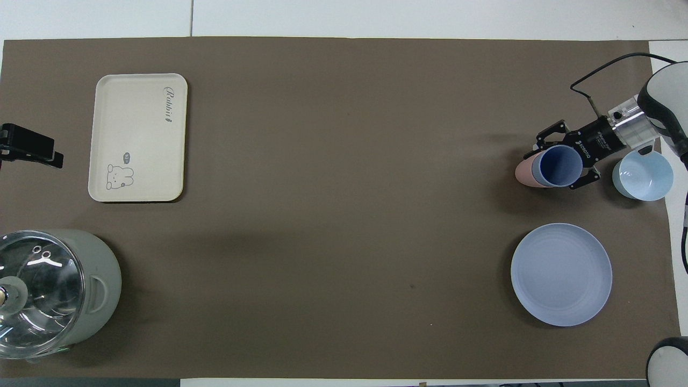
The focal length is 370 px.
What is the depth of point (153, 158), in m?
0.86
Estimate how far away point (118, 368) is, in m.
0.81
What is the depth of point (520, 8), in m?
0.91
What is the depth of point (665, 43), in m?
0.90
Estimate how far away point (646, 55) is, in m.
0.89
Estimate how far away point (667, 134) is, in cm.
58.3
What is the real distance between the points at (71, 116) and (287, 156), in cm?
52.8
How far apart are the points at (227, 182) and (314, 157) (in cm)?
21.3
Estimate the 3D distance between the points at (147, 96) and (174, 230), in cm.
33.1
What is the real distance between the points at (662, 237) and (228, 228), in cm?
99.7
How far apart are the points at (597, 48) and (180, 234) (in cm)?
108.9
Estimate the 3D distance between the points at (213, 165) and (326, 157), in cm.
26.8
